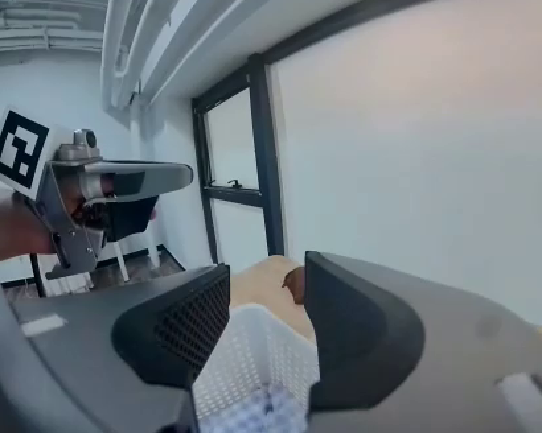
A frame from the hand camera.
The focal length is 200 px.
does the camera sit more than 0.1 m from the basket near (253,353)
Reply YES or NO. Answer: YES
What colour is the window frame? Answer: Black.
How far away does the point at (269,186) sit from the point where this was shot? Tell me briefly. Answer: Approximately 1.16 m.
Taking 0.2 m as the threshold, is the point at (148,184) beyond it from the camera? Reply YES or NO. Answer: NO
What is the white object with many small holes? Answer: It is a plastic basket.
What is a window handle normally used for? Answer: It is used to open, close or latch a window.
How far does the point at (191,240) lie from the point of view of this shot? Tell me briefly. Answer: Approximately 1.93 m.
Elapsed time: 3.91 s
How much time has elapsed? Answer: The elapsed time is 3.91 s.
